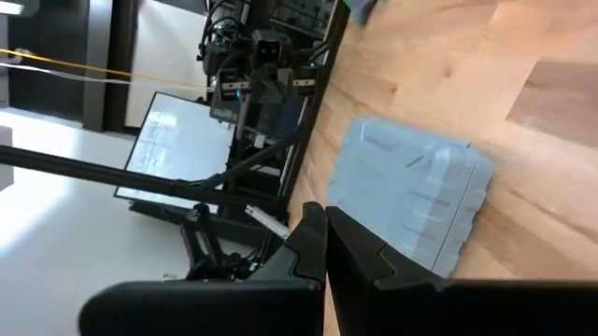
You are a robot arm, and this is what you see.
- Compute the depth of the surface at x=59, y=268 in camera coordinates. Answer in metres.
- It's 2.51 meters away.
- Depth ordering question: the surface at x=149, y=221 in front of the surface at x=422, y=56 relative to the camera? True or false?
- false
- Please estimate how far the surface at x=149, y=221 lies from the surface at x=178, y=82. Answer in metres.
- Best guess: 1.37 meters.
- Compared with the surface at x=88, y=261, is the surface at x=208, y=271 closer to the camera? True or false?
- true
